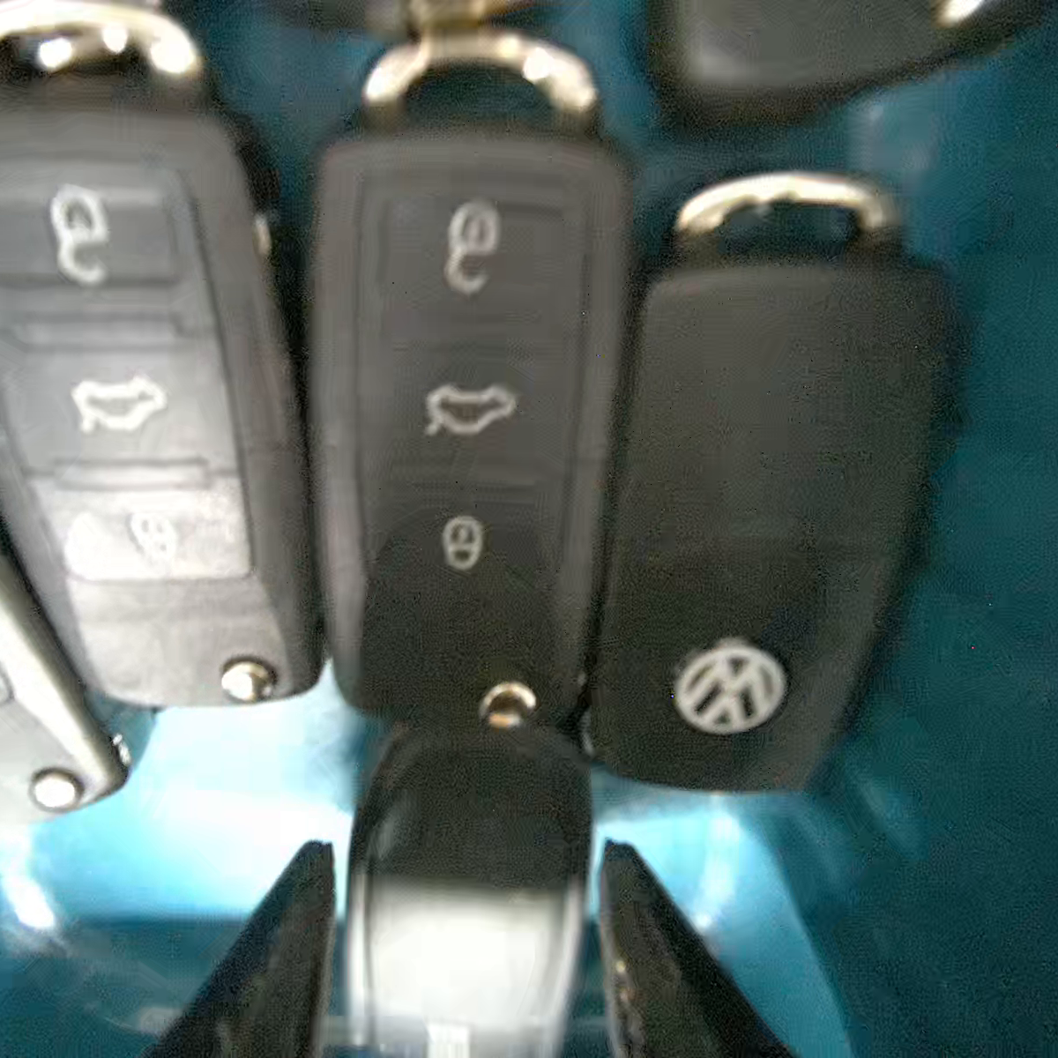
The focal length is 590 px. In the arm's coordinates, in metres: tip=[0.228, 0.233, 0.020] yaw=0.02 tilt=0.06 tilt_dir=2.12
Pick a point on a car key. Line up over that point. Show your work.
Car key: pixel (472, 880)
Where the gripper would land: (478, 868)
Offset right in the image ≈ -0.001 m
Offset up in the image ≈ 0.015 m (measured in the arm's xy plane; from this camera angle, the point appears below the landing spot)
Image right, in the arm's axes = (cos(yaw), sin(yaw)) = (cos(0.02), sin(0.02)) = (1.000, 0.020)
Image up, in the arm's axes = (-sin(yaw), cos(yaw)) = (-0.020, 1.000)
Move = offset right × image right + offset up × image up = -0.001 × (1.000, 0.020) + 0.015 × (-0.020, 1.000) = (-0.001, 0.015) m
Goal = tip + move = (0.228, 0.233) + (-0.001, 0.015) = (0.227, 0.248) m
Distance to move = √((-0.001)² + 0.015²) = 0.015 m
Already lined up (within 0.02 m)? 0.015 < 0.02, so yes
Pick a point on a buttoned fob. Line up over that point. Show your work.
Buttoned fob: pixel (467, 413)
Where the gripper would land: (478, 868)
Offset right in the image ≈ -0.002 m
Offset up in the image ≈ 0.071 m
Image right, in the arm's axes = (cos(yaw), sin(yaw)) = (cos(0.02), sin(0.02)) = (1.000, 0.020)
Image up, in the arm's axes = (-sin(yaw), cos(yaw)) = (-0.020, 1.000)
Move = offset right × image right + offset up × image up = -0.002 × (1.000, 0.020) + 0.071 × (-0.020, 1.000) = (-0.003, 0.071) m
Goal = tip + move = (0.228, 0.233) + (-0.003, 0.071) = (0.225, 0.304) m
Distance to move = √((-0.003)² + 0.071²) = 0.071 m
Already lined up (within 0.02 m)? 0.071 ≥ 0.02, so no
